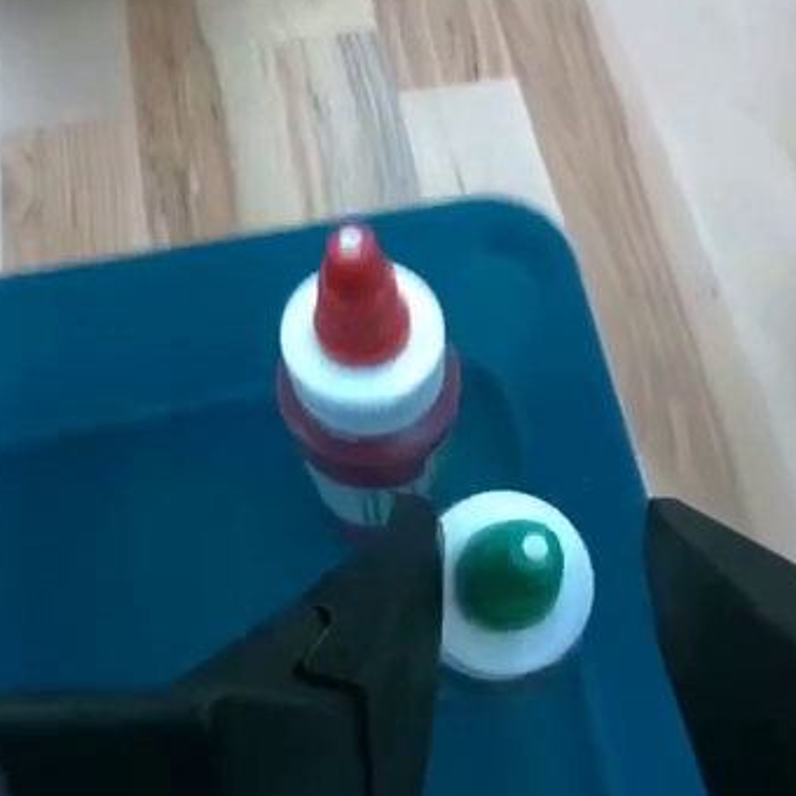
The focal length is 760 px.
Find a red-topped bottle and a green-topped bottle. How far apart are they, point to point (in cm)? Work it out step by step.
Red-topped bottle: pixel (359, 368), depth ~ 12.0 cm
Green-topped bottle: pixel (513, 574), depth ~ 10.5 cm
Difference in the image plane ~ 3.7 cm
Depth difference = 12.0 - 10.5 = 1.5 cm
Straight-line distance = sqrt(difference in the image plane**2 + depth difference**2) = sqrt(3.7**2 + 1.5**2) = 4.0 cm
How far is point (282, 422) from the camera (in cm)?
21.8
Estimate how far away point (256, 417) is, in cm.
21.8
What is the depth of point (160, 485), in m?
0.209
